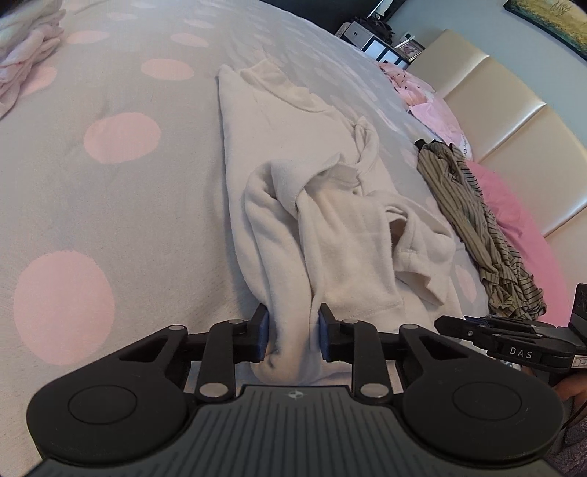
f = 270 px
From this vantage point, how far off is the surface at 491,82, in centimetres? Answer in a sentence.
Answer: The surface at 491,82 sits about 93.6 cm away.
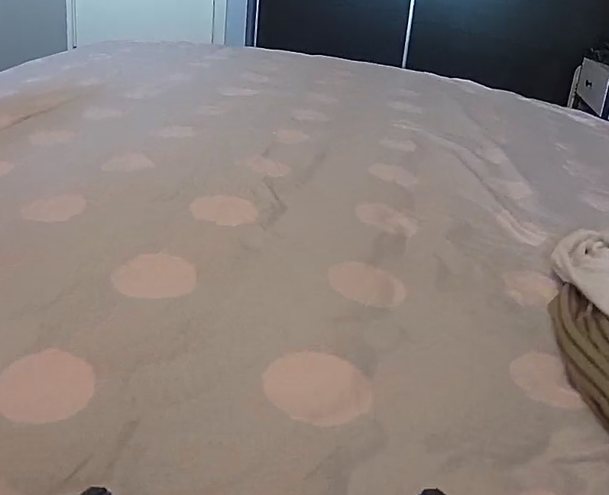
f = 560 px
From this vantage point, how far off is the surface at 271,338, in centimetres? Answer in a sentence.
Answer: The surface at 271,338 sits about 41.3 cm away.
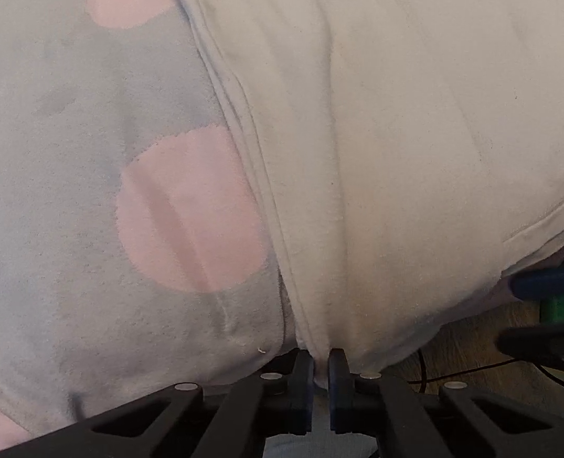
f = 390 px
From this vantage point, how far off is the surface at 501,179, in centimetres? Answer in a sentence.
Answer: The surface at 501,179 sits about 15.9 cm away.
